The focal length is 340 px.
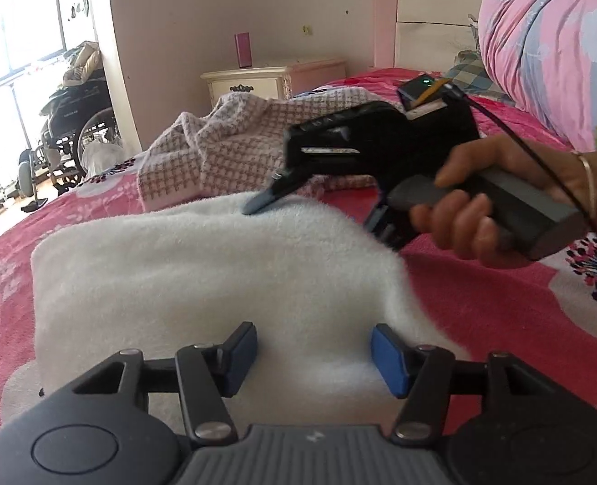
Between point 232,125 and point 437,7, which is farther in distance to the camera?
point 437,7

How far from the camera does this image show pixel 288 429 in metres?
0.060

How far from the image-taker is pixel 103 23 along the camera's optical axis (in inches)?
46.97

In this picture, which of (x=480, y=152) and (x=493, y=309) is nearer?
(x=480, y=152)

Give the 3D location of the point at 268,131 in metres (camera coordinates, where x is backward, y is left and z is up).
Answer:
(-0.504, 0.047, 0.170)

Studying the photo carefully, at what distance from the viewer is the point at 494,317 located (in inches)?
9.02

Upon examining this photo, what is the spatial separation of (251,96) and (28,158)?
1.965m

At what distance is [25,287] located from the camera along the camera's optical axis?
1.088 feet

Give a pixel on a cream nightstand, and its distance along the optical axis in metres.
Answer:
[266, 78], 1.205 metres

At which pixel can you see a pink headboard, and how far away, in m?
(430, 5), 0.926 m

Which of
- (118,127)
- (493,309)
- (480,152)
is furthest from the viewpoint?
(118,127)

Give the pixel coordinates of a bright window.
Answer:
(2, 10)

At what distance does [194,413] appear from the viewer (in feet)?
0.215

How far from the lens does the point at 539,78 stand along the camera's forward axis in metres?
0.482

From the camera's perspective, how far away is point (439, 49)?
38.38 inches

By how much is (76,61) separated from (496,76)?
76.55 inches

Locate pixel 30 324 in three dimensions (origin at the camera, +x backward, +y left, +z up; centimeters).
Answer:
(-27.8, 29.5, -8.6)

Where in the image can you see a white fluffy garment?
(202, 274)

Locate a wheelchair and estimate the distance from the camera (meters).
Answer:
(75,133), 1.572 meters

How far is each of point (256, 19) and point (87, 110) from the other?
1.056 meters

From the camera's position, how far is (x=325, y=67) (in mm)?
1272

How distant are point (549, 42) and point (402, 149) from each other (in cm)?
51.6
